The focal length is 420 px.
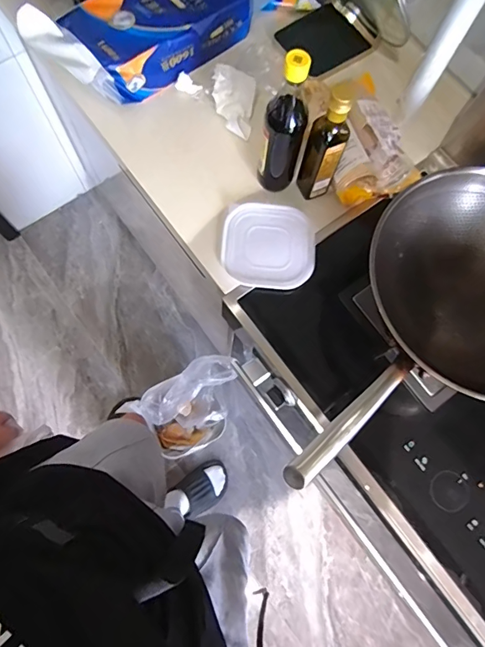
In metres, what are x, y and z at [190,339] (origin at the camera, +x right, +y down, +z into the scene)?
(-0.188, 0.057, 1.536)

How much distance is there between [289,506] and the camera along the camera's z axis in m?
1.395

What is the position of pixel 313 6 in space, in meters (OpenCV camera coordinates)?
(0.144, -0.639, 0.855)

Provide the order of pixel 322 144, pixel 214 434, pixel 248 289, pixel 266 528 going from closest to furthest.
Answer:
pixel 322 144, pixel 248 289, pixel 214 434, pixel 266 528

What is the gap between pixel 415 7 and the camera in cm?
78.2

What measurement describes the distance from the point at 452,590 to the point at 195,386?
2.351 ft

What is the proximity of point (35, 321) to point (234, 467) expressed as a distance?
34.66 inches

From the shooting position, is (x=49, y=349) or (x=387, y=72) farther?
(x=49, y=349)

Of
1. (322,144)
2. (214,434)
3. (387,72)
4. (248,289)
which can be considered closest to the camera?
(322,144)

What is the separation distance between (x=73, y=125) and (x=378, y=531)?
166.5 centimetres

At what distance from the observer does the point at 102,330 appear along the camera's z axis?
154.2 cm

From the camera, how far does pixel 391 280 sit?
61.0 cm

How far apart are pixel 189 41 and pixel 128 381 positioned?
1077 mm

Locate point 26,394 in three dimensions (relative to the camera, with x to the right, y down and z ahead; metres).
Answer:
(-0.759, 0.250, 1.486)

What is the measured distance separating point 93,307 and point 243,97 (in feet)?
3.421

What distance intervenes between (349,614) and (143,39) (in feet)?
5.252

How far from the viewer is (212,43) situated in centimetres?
79.1

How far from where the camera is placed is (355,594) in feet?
4.400

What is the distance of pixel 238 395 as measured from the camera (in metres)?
1.482

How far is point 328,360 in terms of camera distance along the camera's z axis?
0.949 metres

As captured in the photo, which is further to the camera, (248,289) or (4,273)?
(4,273)

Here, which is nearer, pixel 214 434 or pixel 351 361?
pixel 351 361

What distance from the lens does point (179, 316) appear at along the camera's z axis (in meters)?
1.553
